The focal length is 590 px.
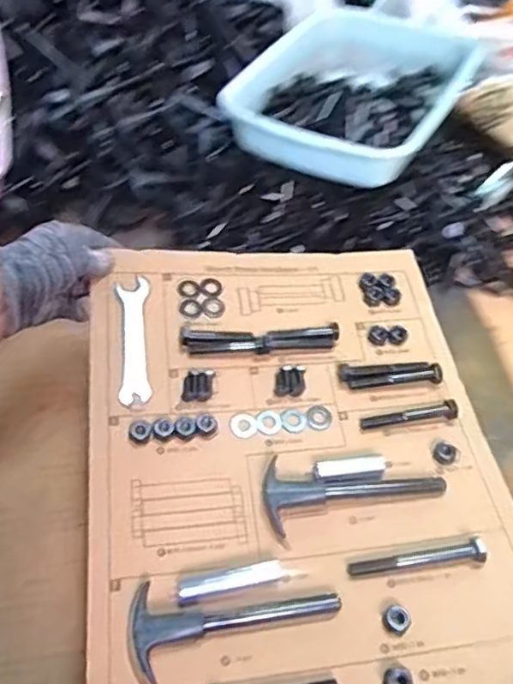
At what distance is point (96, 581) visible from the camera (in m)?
0.38

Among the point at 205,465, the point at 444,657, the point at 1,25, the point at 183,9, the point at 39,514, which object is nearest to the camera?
the point at 444,657

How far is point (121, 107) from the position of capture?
78.2 cm

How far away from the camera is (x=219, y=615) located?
14.78 inches

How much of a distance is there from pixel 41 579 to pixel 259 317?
274 millimetres

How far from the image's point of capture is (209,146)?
77.0cm

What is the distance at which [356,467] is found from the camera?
17.16 inches

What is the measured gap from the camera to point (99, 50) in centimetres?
81.4

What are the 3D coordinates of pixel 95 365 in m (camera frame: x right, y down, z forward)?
(-0.124, 0.018, 0.453)

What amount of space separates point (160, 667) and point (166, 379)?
20.0 cm

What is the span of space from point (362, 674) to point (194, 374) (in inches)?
9.27

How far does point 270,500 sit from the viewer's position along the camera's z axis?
0.41 m

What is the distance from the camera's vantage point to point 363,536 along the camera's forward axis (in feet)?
1.35

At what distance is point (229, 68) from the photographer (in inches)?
33.17

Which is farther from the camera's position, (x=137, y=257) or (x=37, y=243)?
(x=137, y=257)

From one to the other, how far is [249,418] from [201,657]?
0.17 m

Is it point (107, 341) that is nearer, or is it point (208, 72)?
point (107, 341)

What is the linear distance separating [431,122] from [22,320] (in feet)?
1.60

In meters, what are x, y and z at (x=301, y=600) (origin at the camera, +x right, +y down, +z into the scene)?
(0.029, 0.170, 0.386)

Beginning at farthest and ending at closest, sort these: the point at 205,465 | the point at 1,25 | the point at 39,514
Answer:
the point at 1,25, the point at 39,514, the point at 205,465

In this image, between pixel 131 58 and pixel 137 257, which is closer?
pixel 137 257

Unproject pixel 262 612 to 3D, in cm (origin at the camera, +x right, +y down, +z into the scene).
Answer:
(0.4, 17.5, 38.0)

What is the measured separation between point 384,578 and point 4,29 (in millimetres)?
808
